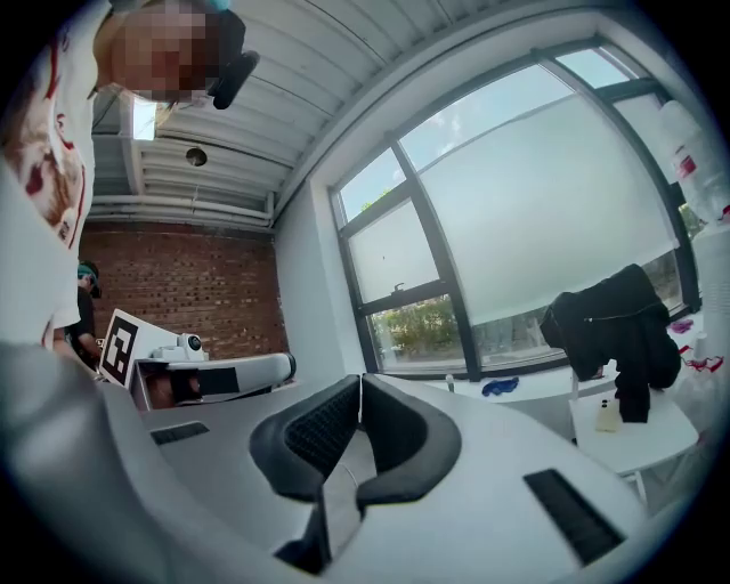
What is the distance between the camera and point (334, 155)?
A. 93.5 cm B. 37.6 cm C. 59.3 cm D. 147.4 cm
D
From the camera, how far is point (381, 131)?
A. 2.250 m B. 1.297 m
B
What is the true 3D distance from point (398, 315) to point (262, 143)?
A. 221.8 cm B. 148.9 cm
A
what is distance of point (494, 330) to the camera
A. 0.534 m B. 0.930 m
B
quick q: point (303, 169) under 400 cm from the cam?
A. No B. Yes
B
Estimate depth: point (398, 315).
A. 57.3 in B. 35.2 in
A
